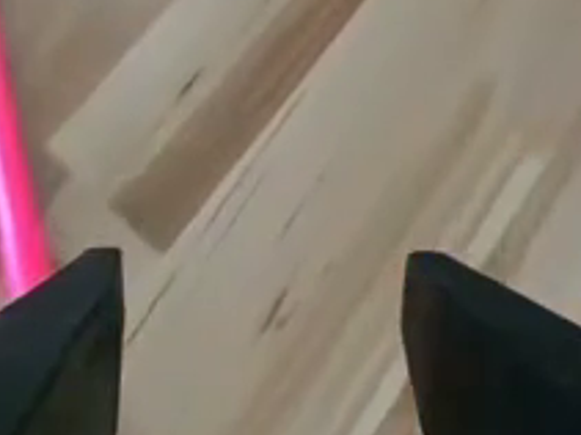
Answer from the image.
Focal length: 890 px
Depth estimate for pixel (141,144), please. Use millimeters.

I'd say 241 mm.

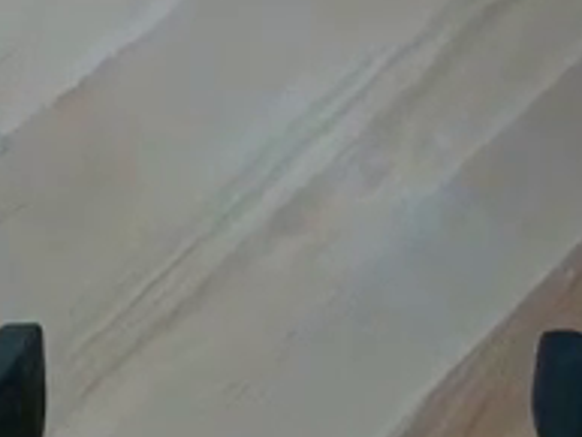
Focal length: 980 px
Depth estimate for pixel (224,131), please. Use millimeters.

I'd say 286 mm.

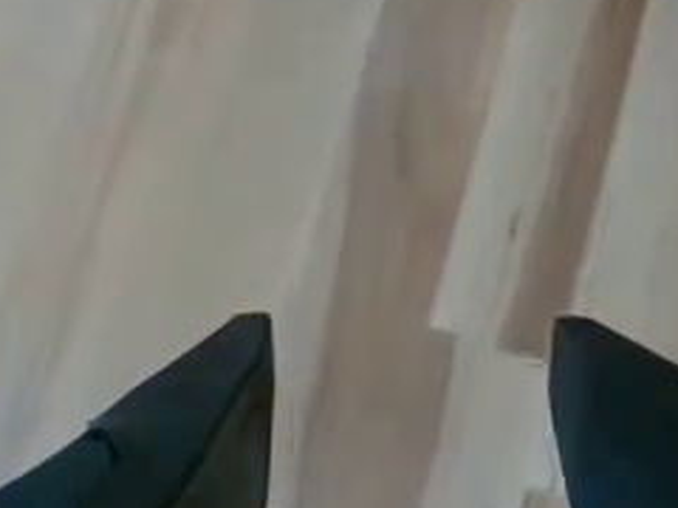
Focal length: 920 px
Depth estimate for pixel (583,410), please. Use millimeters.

I'd say 95 mm.

